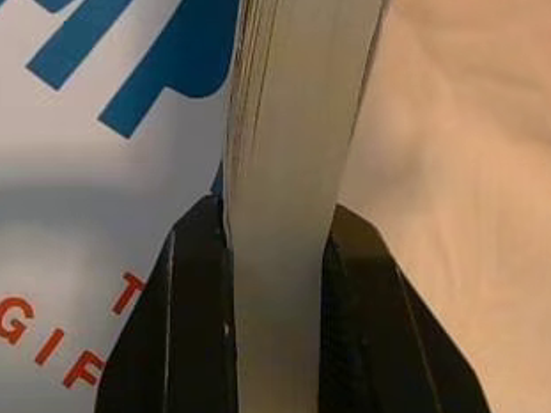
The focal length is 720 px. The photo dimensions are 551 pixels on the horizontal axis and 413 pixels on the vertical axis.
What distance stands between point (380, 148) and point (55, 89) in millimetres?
106

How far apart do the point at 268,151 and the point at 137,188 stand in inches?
2.42

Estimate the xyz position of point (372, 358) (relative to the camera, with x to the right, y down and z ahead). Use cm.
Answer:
(0.9, 1.5, 7.6)

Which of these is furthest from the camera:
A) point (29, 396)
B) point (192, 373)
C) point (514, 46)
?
point (514, 46)

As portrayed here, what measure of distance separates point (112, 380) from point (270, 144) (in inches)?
1.21

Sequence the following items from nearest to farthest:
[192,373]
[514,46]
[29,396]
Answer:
[192,373], [29,396], [514,46]

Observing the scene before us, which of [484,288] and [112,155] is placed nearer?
[112,155]

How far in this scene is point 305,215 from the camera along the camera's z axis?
0.282 feet

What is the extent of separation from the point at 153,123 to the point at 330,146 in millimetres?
66

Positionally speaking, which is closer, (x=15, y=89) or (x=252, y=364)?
(x=252, y=364)

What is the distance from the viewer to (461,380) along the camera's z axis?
78mm

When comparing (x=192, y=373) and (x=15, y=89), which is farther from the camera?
(x=15, y=89)

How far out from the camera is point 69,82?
14.0cm

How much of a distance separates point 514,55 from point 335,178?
0.168m

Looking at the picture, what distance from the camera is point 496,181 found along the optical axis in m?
0.234

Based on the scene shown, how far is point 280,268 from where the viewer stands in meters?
0.087

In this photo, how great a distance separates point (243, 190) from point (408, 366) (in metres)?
0.026

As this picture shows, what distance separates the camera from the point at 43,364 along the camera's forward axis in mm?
130

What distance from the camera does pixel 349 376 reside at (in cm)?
7.7

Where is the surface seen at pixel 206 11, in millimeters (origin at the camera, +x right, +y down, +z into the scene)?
(-14, -41, 147)

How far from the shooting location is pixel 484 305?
238 millimetres

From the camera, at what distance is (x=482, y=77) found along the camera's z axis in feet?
0.750

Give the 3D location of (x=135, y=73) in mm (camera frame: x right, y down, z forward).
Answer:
(-28, -27, 143)
